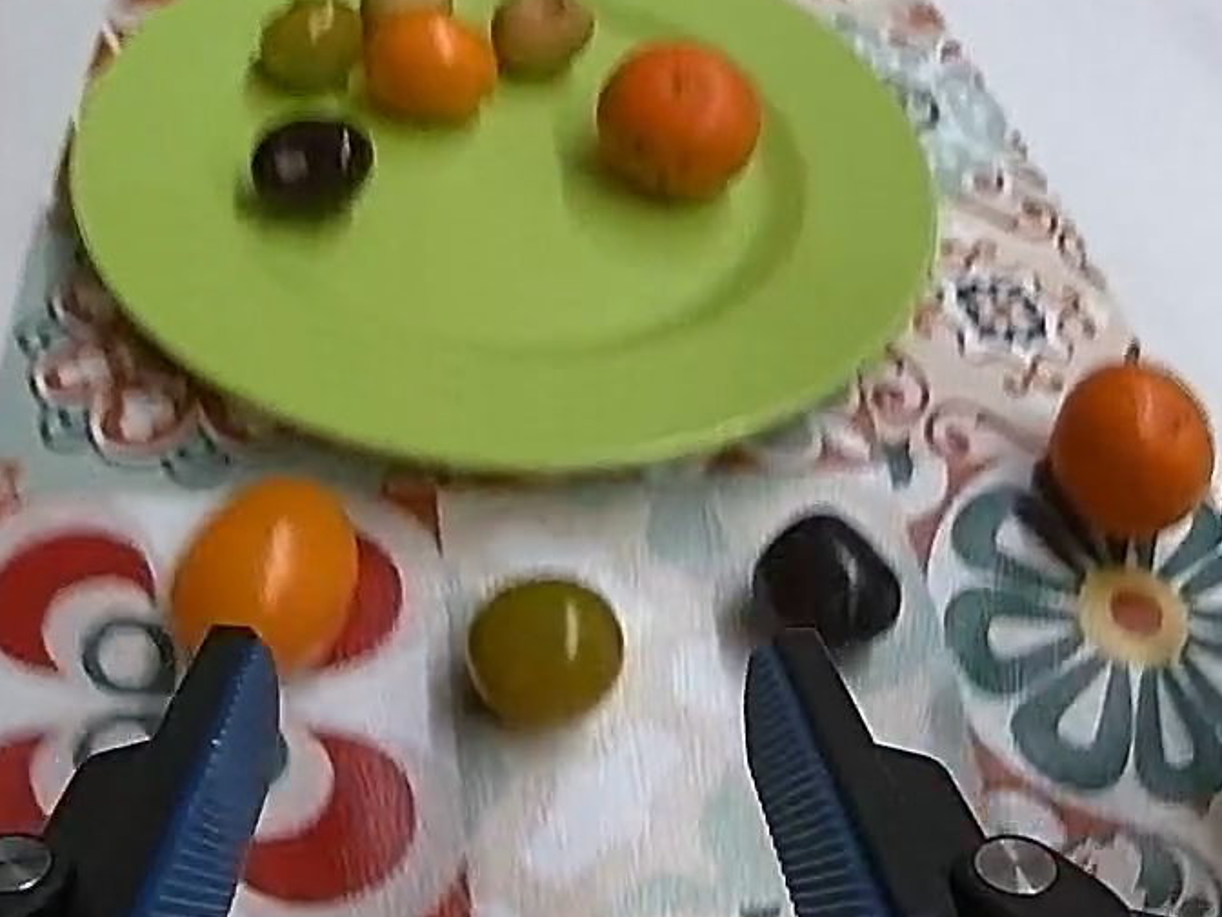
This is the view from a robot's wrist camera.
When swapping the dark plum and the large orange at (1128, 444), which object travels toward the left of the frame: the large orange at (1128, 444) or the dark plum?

the large orange

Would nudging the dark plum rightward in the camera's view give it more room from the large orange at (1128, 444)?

no

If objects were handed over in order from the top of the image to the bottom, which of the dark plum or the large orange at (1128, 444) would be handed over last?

the dark plum

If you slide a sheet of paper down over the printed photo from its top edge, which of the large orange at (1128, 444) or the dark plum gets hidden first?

the large orange

